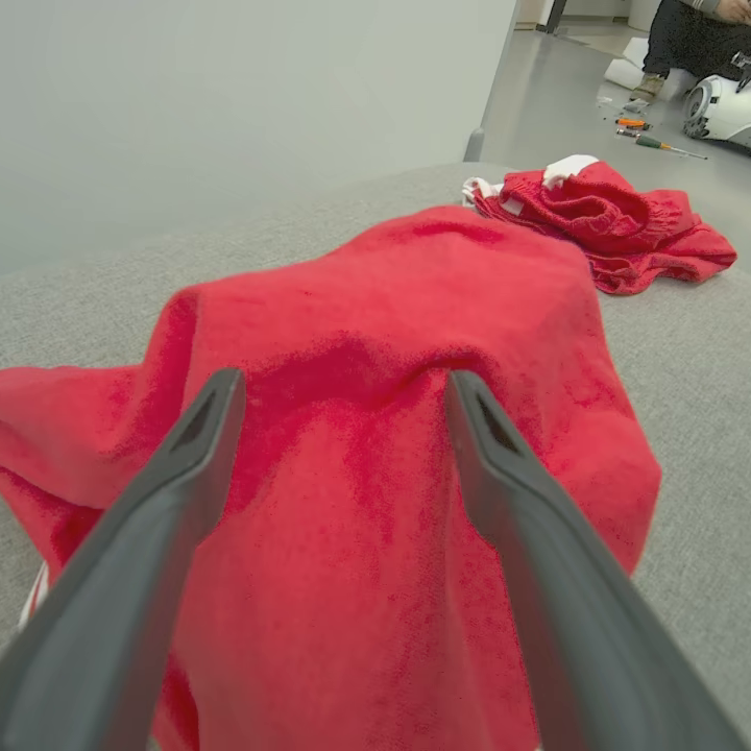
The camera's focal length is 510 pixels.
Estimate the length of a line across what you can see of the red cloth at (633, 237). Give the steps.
True size ≈ 18.0 cm
Endpoints: (502, 190), (720, 269)
Size in the image = sqrt((720 - 502)^2 + (269 - 190)^2) = 232 px
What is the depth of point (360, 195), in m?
0.451
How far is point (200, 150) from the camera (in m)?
0.644
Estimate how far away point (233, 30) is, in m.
0.583
